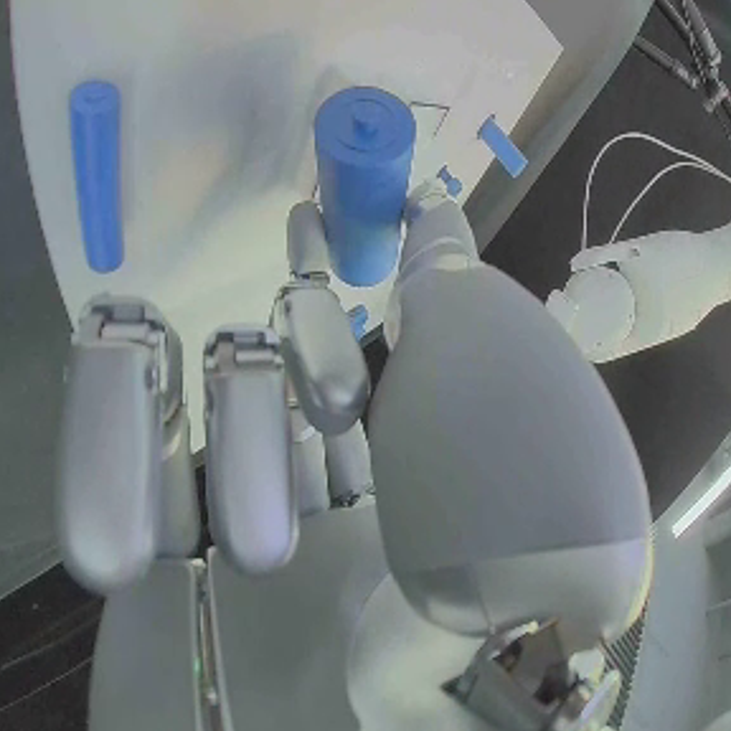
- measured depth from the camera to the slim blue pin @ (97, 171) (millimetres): 69
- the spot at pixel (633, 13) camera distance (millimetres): 295
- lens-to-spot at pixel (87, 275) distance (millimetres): 104
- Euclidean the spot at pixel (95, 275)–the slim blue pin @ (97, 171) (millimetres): 52
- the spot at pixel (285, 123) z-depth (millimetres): 123
